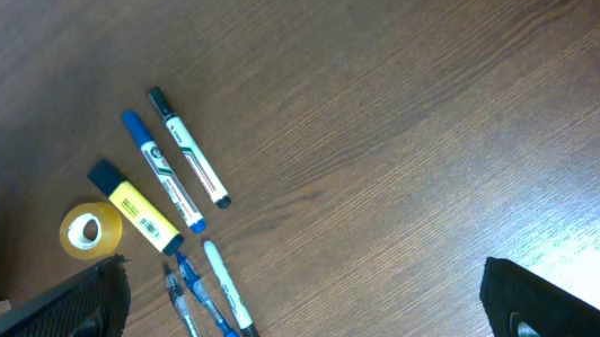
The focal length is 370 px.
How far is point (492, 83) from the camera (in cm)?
32.9
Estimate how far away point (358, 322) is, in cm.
32.7
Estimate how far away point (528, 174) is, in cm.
31.7
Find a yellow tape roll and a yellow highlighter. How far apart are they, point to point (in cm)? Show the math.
Yellow tape roll: pixel (98, 212), depth ≈ 35.5 cm
Yellow highlighter: pixel (150, 222), depth ≈ 34.8 cm
Offset across the image ≈ 5.5 cm
Depth offset = 35.5 - 34.8 = 0.7 cm
Total distance = √(offset across the image² + depth offset²) = √(5.5² + 0.7²) = 5.5 cm
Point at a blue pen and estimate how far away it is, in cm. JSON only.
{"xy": [191, 278], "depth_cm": 34.9}
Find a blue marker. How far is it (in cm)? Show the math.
Position in the image: (181, 198)
Edges: (125, 112), (201, 231)
Span in pixels = √((201 - 125)² + (231 - 112)²) = 141 px
Actual span ≈ 14.2 cm
Depth = focal length × actual span / span in pixels = 370 × 14.2 / 141 = 37.3 cm
